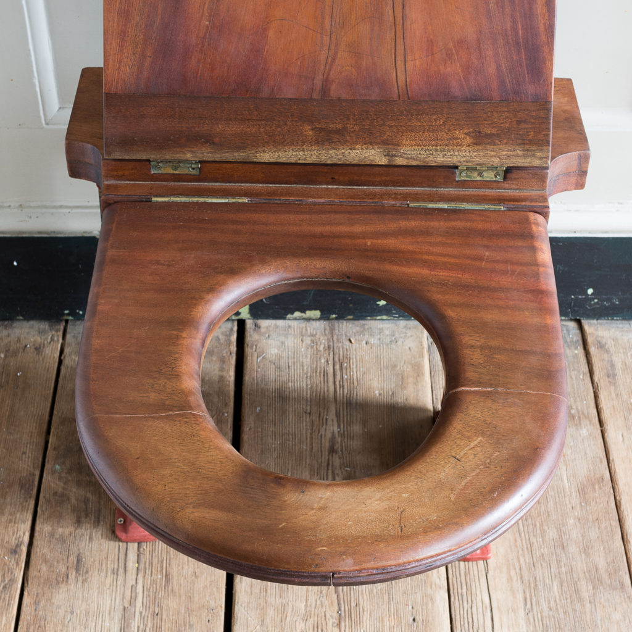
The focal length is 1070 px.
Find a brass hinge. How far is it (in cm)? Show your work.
Position in the image: (195, 198)
Endpoints: (152, 198), (247, 200)
Size in the image = sqrt((247 - 152)^2 + (200 - 198)^2) = 95 px
Real size: about 7.8 cm
Depth = focal length * real size / size in the image = 1070 * 7.8 / 95 = 87.9 cm
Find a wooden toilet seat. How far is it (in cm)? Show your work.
Position in the image: (323, 252)
Endpoints: (80, 373), (565, 392)
Size in the image = sqrt((565 - 80)^2 + (392 - 373)^2) = 485 px
Real size: about 35.6 cm
Depth = focal length * real size / size in the image = 1070 * 35.6 / 485 = 78.5 cm
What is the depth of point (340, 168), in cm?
87.2
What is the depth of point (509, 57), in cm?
85.5
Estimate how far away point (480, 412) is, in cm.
77.6
